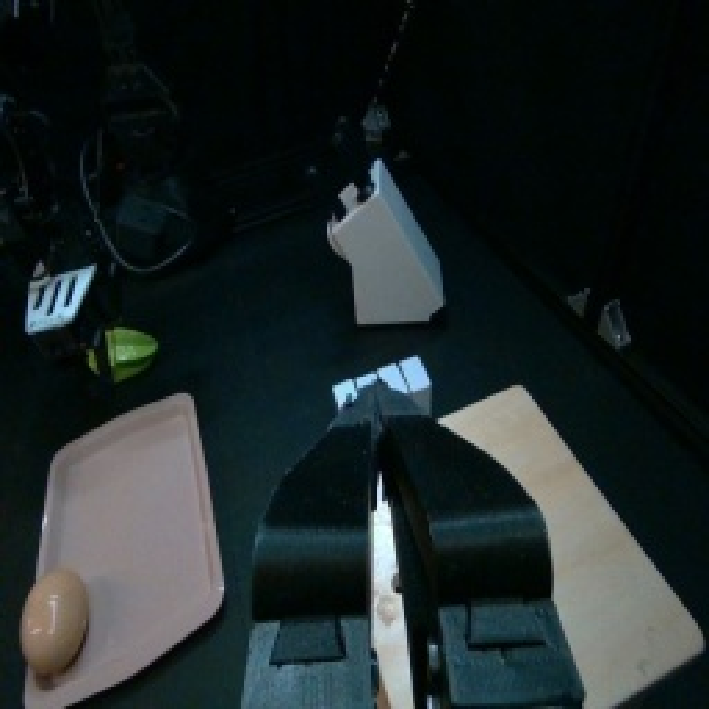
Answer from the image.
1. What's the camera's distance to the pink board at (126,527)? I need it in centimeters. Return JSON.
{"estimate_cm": 39.8}
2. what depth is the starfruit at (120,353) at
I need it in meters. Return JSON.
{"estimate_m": 0.507}
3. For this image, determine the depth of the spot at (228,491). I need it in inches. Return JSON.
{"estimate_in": 16.3}
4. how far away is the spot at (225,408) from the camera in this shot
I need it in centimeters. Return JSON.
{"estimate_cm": 48.4}
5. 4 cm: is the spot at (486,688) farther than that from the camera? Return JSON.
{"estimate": true}
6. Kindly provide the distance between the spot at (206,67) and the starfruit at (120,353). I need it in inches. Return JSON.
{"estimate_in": 15.3}
